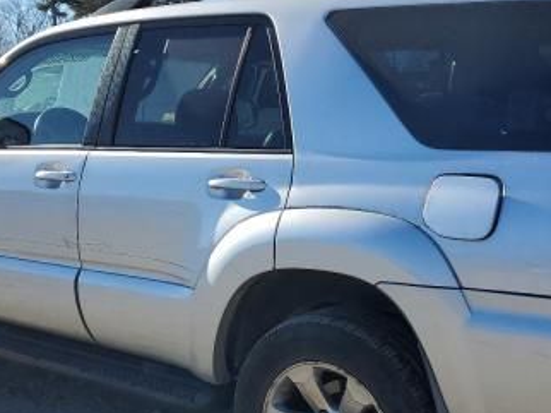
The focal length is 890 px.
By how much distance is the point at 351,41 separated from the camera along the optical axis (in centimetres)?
310

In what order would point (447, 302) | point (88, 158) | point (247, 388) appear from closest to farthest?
1. point (447, 302)
2. point (247, 388)
3. point (88, 158)

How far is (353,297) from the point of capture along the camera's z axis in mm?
3072

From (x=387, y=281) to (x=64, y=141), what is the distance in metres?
1.83

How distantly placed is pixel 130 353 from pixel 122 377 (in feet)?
0.43

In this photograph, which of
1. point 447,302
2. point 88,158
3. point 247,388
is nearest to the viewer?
point 447,302

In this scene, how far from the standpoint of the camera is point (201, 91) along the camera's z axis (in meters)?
3.54

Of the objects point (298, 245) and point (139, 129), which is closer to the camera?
point (298, 245)

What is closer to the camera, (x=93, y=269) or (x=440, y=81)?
(x=440, y=81)

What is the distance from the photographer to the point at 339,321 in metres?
2.94

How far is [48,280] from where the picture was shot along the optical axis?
3.82 meters

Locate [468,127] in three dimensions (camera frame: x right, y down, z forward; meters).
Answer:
(0.60, -0.24, 2.77)

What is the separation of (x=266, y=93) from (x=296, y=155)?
341 millimetres

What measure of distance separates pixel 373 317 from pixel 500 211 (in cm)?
60

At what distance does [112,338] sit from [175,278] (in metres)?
0.52

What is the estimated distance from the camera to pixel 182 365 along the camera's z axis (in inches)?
137

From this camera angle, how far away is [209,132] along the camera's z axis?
343 cm

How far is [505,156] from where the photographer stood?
2.65 m

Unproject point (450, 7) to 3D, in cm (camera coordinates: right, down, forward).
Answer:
(57, -64, 292)

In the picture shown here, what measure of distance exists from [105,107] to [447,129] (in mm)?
1626

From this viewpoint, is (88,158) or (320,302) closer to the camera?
(320,302)

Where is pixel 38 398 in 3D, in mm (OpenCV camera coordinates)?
(-1223, 989, 4564)

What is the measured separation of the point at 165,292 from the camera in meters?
3.41
